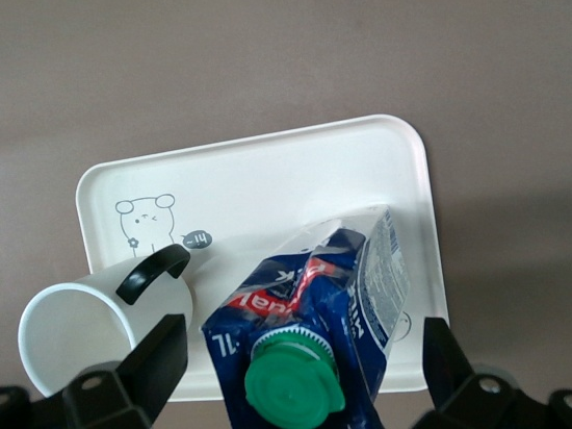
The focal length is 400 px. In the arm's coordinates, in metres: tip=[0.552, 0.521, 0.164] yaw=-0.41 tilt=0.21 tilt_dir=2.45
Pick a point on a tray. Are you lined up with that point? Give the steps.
Tray: at (232, 199)
Going straight down, the gripper lands at: (308, 327)
Gap right in the picture ≈ -0.109 m
Gap up in the picture ≈ 0.035 m
Picture right, in the arm's axes = (cos(yaw), sin(yaw)) = (cos(-0.41), sin(-0.41)) = (0.917, -0.399)
Picture up, in the arm's axes = (-sin(yaw), cos(yaw)) = (0.399, 0.917)
Move = gap right × picture right + gap up × picture up = -0.109 × (0.917, -0.399) + 0.035 × (0.399, 0.917) = (-0.086, 0.076) m
New position = tip + move = (0.552, 0.521) + (-0.086, 0.076) = (0.466, 0.597) m
Distance to move = √((-0.086)² + 0.076²) = 0.115 m
Lined up (within 0.02 m)? 0.115 ≥ 0.02, so no
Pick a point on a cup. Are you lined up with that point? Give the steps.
Cup: at (86, 322)
Going straight down, the gripper lands at: (308, 327)
Gap right in the picture ≈ -0.218 m
Gap up in the picture ≈ -0.062 m
Picture right, in the arm's axes = (cos(yaw), sin(yaw)) = (cos(-0.41), sin(-0.41)) = (0.917, -0.399)
Picture up, in the arm's axes = (-sin(yaw), cos(yaw)) = (0.399, 0.917)
Move = gap right × picture right + gap up × picture up = -0.218 × (0.917, -0.399) + (-0.062) × (0.399, 0.917) = (-0.225, 0.030) m
New position = tip + move = (0.552, 0.521) + (-0.225, 0.030) = (0.327, 0.551) m
Distance to move = √((-0.225)² + 0.030²) = 0.227 m
Lined up (within 0.02 m)? 0.227 ≥ 0.02, so no
